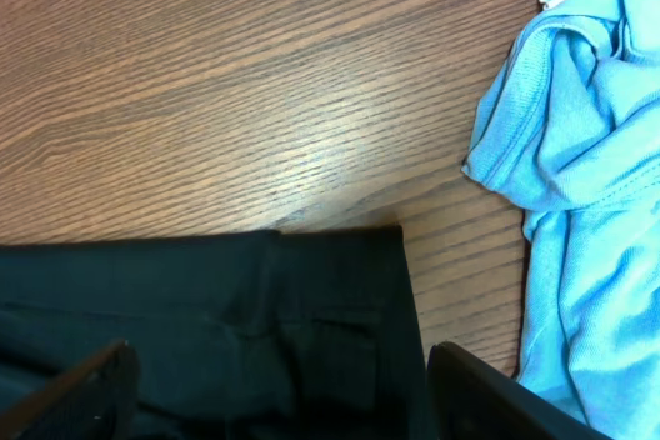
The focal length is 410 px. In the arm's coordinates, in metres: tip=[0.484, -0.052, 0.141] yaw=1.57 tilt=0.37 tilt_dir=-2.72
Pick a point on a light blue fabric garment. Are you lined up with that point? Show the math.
Light blue fabric garment: pixel (578, 141)
Spot straight below the gripper: (322, 252)
Offset right in the picture ≈ 0.114 m
Offset up in the picture ≈ 0.059 m
Picture right, in the arm's axes = (cos(yaw), sin(yaw)) = (cos(1.57), sin(1.57)) = (0.001, 1.000)
Picture up, in the arm's axes = (-sin(yaw), cos(yaw)) = (-1.000, 0.001)
Move = offset right × picture right + offset up × picture up = 0.114 × (0.001, 1.000) + 0.059 × (-1.000, 0.001) = (-0.059, 0.114) m
New position = tip + move = (0.484, -0.052) + (-0.059, 0.114) = (0.425, 0.062) m
Length of the move = √((-0.059)² + 0.114²) = 0.128 m
Lined up (within 0.02 m)? 0.128 ≥ 0.02, so no
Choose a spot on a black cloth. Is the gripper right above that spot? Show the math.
Black cloth: pixel (264, 316)
Spot straight below the gripper: (322, 252)
Offset right in the picture ≈ -0.035 m
Offset up in the picture ≈ -0.041 m
Picture right, in the arm's axes = (cos(yaw), sin(yaw)) = (cos(1.57), sin(1.57)) = (0.001, 1.000)
Picture up, in the arm's axes = (-sin(yaw), cos(yaw)) = (-1.000, 0.001)
Move = offset right × picture right + offset up × picture up = -0.035 × (0.001, 1.000) + (-0.041) × (-1.000, 0.001) = (0.041, -0.035) m
New position = tip + move = (0.484, -0.052) + (0.041, -0.035) = (0.525, -0.087) m
Length of the move = √(0.041² + (-0.035)²) = 0.054 m
Lined up (within 0.02 m)? 0.054 ≥ 0.02, so no
